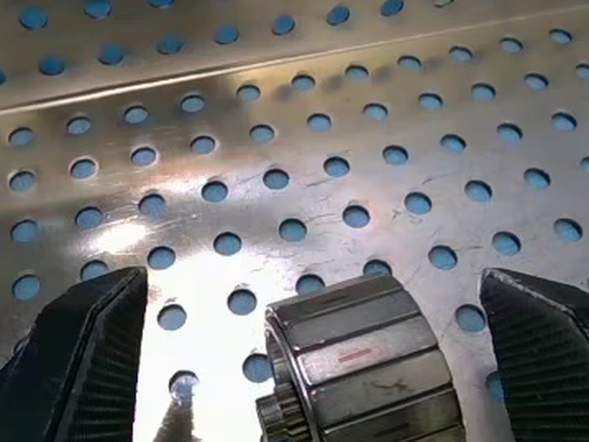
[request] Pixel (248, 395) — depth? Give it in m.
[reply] 0.12 m
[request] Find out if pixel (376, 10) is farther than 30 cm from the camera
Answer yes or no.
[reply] No
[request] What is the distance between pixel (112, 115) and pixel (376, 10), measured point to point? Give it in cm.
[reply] 7 cm
